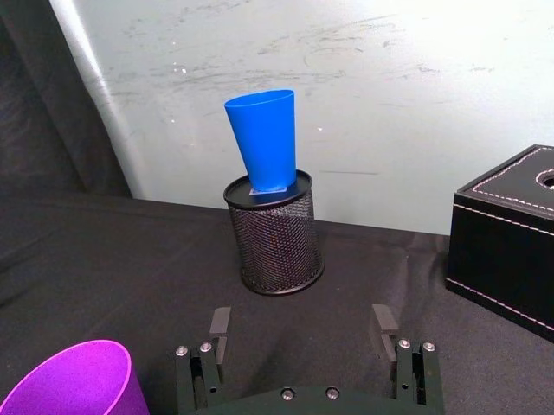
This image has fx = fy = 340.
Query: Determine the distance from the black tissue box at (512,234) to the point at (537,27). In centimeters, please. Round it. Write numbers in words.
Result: thirty-seven centimetres
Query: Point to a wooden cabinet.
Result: can't see any wooden cabinet
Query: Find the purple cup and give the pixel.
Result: (65,380)
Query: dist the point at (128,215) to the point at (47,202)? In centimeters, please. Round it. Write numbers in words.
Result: twenty-five centimetres
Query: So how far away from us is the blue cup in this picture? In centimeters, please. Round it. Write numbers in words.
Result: twenty-nine centimetres
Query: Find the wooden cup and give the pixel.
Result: can't see any wooden cup
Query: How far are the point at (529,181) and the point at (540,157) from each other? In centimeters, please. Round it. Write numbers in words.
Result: five centimetres
